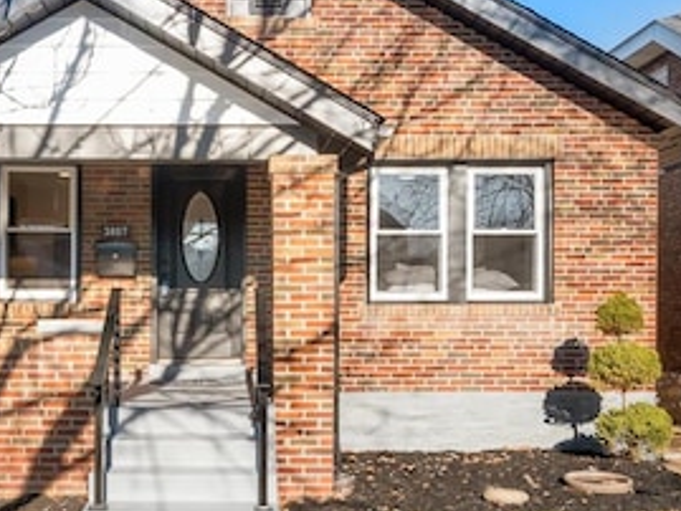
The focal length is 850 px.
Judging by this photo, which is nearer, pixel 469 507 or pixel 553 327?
pixel 469 507

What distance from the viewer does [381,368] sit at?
379 inches

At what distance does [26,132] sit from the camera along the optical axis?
23.4 feet

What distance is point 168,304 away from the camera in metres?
9.85

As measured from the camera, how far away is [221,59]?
7.14 metres

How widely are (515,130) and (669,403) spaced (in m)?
5.70

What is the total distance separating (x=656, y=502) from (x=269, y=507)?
134 inches

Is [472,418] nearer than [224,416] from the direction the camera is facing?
No

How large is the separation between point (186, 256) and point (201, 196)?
0.74 metres

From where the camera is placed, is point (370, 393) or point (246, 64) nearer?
point (246, 64)

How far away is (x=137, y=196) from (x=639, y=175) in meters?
5.69

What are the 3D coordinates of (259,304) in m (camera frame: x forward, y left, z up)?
(9.07, 0.88, -0.53)

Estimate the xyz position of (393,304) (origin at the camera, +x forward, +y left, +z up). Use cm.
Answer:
(976, -58, -57)

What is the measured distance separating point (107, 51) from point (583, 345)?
6053 mm

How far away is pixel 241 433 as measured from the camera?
23.2ft

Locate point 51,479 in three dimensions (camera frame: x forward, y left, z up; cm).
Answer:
(705, 249, -193)

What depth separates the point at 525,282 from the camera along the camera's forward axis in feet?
33.2

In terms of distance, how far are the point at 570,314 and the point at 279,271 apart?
4.13 metres

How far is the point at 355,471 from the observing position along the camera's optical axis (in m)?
8.33

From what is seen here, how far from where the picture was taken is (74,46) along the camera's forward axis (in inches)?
288

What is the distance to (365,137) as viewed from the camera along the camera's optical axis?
23.8 ft
